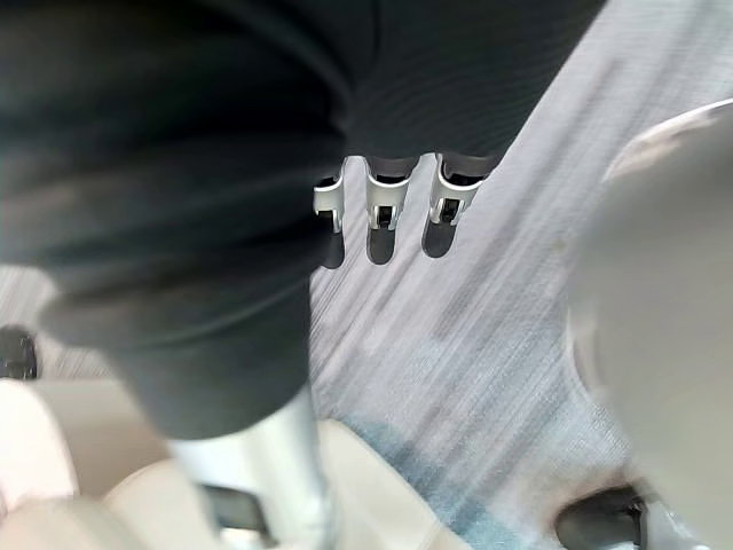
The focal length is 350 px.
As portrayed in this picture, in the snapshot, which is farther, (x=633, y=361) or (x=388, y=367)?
(x=388, y=367)

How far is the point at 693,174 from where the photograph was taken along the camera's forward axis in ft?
0.38

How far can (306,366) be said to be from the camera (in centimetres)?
8.1

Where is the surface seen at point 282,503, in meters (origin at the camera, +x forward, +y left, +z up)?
(0.084, 0.018, -0.052)

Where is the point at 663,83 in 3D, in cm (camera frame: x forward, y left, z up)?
(46.0, -41.3, 28.0)

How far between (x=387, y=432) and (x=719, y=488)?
49.3cm

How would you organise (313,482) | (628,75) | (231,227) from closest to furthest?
1. (231,227)
2. (313,482)
3. (628,75)

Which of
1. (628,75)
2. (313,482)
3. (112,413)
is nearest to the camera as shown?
(313,482)

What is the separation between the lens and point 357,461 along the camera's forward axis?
52.2cm

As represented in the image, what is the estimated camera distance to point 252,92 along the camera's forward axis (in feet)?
0.16

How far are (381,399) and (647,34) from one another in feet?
2.17

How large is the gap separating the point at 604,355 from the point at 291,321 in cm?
13.2

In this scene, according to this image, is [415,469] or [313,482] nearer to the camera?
[313,482]

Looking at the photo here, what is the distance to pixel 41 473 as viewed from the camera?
532mm

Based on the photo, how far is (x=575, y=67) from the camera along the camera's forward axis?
0.51 meters

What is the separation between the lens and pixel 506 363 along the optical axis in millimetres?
511

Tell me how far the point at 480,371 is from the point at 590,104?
42.0 centimetres

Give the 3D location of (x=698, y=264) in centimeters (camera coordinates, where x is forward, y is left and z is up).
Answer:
(10.9, -10.8, 0.8)

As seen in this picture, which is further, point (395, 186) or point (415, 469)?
point (415, 469)

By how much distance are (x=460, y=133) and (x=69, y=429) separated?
0.80 metres

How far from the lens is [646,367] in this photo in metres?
0.13

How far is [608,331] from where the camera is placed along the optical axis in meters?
0.14

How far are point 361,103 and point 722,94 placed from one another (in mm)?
627
